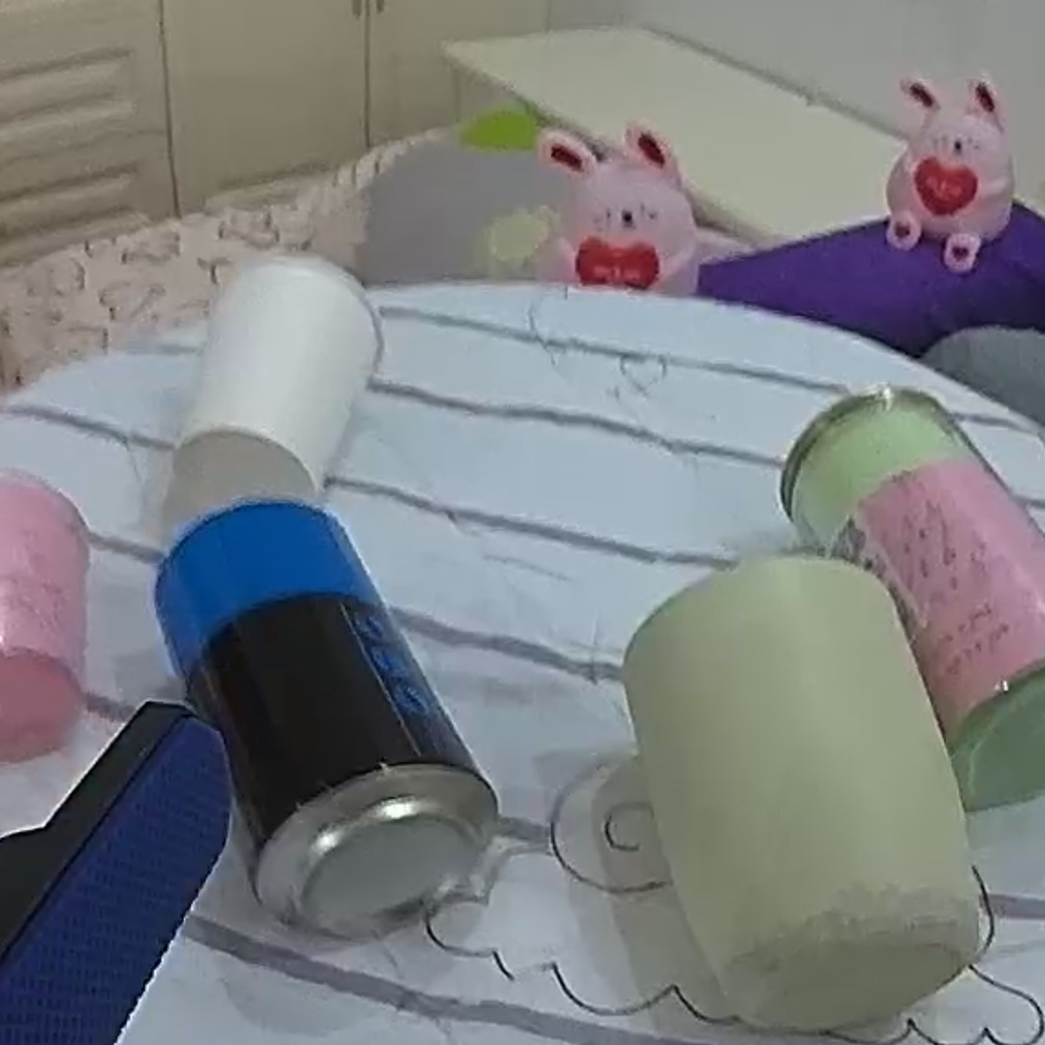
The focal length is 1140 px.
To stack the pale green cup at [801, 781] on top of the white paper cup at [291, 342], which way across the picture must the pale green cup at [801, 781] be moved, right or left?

Left

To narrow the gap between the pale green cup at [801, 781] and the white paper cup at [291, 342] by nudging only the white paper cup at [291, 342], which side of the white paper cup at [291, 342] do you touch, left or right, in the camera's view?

Left

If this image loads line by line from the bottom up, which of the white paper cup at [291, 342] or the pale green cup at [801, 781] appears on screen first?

The pale green cup

